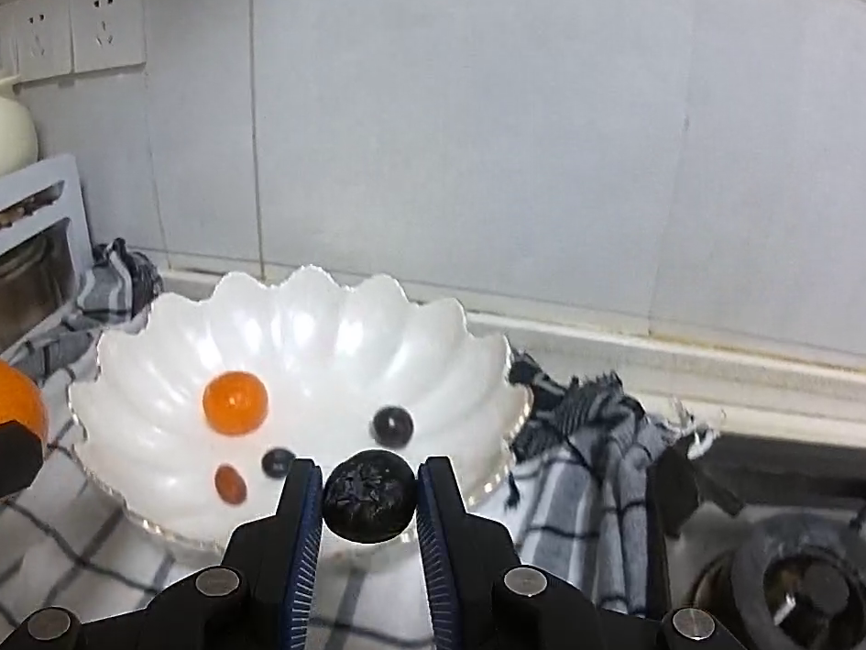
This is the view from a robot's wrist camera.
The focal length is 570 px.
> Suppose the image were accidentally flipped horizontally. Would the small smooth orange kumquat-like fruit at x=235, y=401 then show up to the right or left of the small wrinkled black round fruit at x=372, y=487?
Right.
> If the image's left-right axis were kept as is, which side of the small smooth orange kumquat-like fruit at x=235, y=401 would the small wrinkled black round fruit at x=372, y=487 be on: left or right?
Right.
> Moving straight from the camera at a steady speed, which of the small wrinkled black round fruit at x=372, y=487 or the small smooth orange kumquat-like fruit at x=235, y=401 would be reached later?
The small smooth orange kumquat-like fruit.
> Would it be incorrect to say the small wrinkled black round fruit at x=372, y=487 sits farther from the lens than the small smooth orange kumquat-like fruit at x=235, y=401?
Yes.
